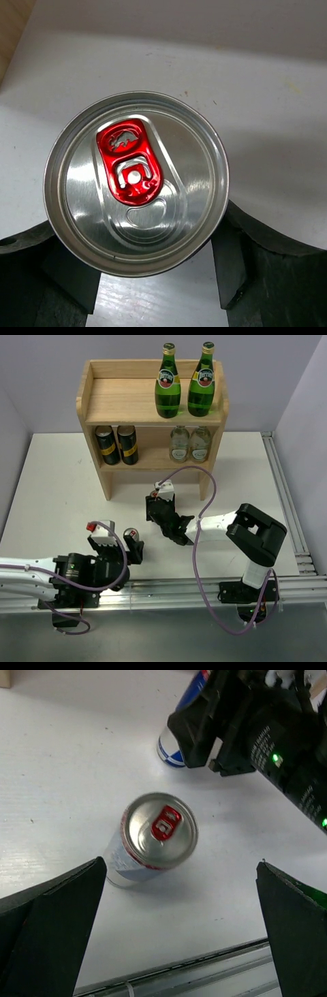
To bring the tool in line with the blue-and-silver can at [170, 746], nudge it left.
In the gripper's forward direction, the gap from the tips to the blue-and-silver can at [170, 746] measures 20.5 cm.
